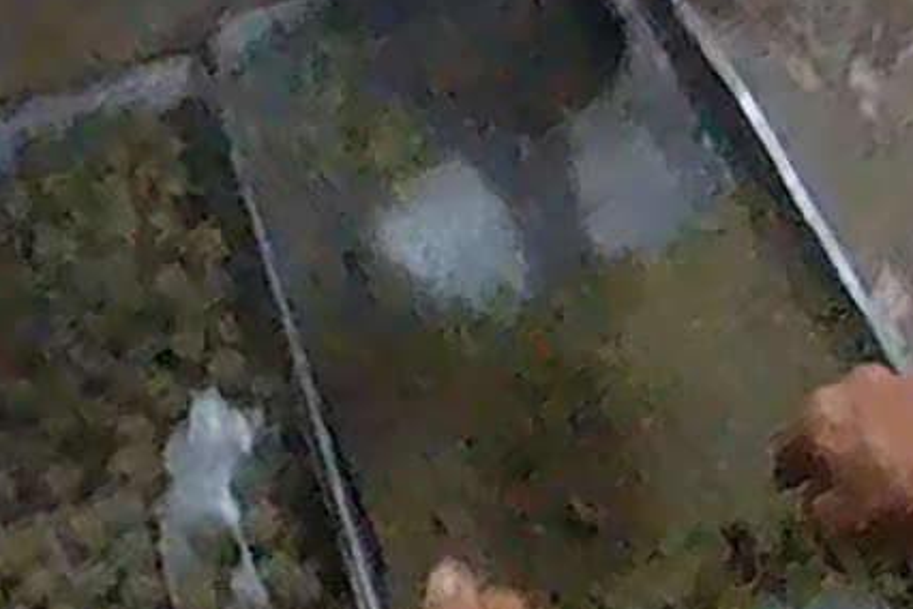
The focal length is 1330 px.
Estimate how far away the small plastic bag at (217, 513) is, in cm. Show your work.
Endpoints: (236, 405), (241, 607)
Physical size ≈ 14.0 cm
Size in the image = √((241 - 236)² + (607 - 405)²) = 202 px
Distance from the camera = focal length · physical size / size in the image = 1330 · 14.0 / 202 = 92.2 cm
